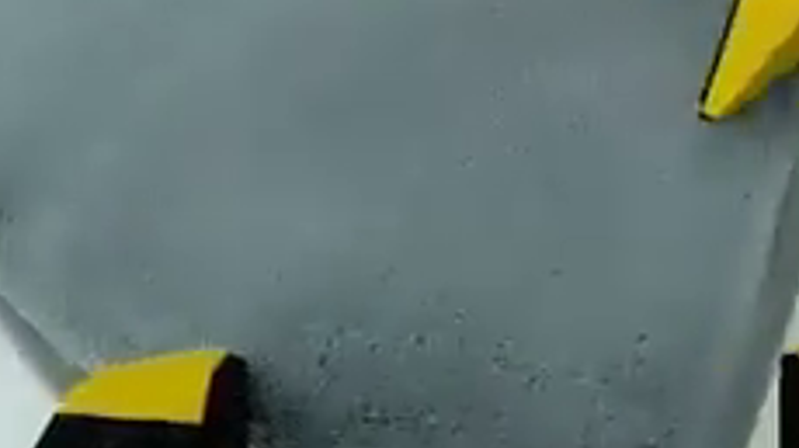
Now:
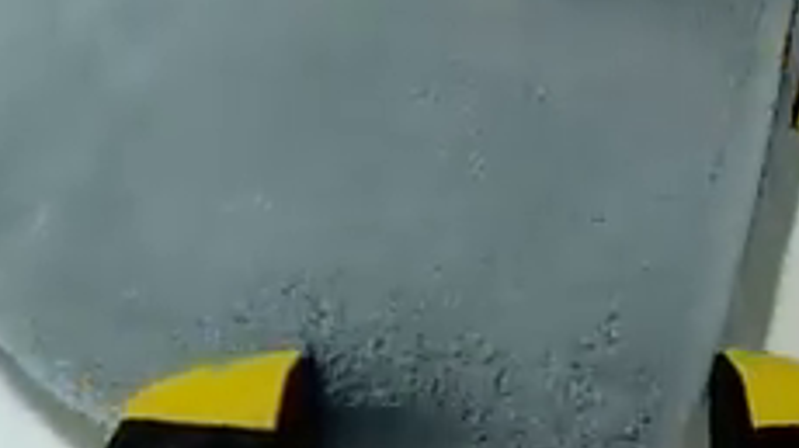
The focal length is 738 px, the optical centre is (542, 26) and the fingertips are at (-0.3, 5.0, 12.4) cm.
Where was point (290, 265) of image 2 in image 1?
[318, 264]
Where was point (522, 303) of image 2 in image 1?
[556, 317]
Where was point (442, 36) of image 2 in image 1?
[478, 54]
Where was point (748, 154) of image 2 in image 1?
[771, 195]
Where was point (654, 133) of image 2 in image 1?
[687, 168]
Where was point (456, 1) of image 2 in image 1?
[492, 21]
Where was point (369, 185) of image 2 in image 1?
[398, 195]
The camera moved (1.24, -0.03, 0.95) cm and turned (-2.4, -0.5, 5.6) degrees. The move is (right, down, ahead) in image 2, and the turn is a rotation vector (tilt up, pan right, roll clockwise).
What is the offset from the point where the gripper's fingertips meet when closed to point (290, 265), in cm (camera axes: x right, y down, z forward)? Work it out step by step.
Match in image 1: (318, 264)
Lens distortion: too large to triangulate
Estimated depth ≈ 13.7 cm
Right of the camera ≈ -5.1 cm
Down from the camera ≈ 4.8 cm
Offset = (right, down, depth) - fingertips = (-5.1, 4.8, 13.7) - (-0.3, 5.0, 12.4) = (-4.8, -0.2, 1.3) cm
Would the fingertips close on that exact spot? maybe
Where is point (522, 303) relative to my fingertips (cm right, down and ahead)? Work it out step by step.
Match in image 1: (556, 317)
Lens distortion: large, but it has little effect on this depth
Without the rotation = (556, 317) rotated by (2.4, 0.5, -5.6) degrees = (589, 279)
Shift in x = 589 - 522 = 67 px
Pixels from centre = 589 - 542 = 47 px
Depth = (focal length · move right - pixels from centre · move ahead) / shift = (738 · 1.24 - 47 · 0.95) / 67 = (915.12 - 44.65) / 67 = 870.47 / 67 = 13.0 cm
Right of the camera ≈ -0.4 cm
Down from the camera ≈ 5.2 cm
Offset = (right, down, depth) - fingertips = (-0.4, 5.2, 13.0) - (-0.3, 5.0, 12.4) = (-0.1, 0.2, 0.6) cm
Would the fingertips close on that exact spot? maybe
